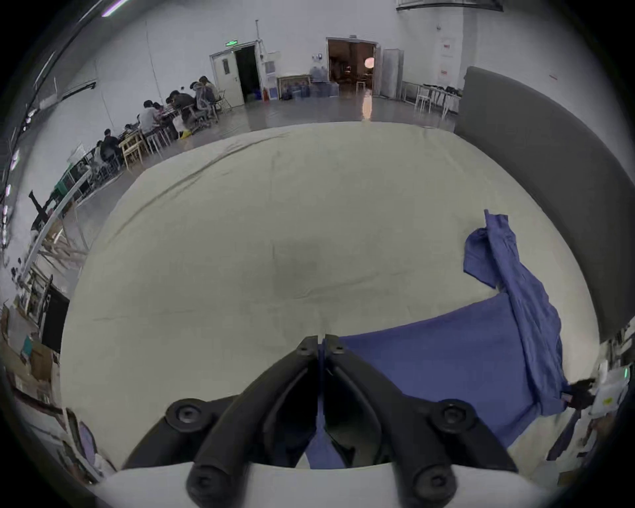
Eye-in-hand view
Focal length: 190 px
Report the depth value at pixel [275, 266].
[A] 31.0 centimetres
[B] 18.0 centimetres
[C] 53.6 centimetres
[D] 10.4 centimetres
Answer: [A]
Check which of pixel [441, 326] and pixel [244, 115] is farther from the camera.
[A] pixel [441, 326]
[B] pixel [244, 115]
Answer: [B]
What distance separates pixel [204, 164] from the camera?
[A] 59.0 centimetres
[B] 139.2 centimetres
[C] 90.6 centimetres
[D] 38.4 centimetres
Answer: [A]
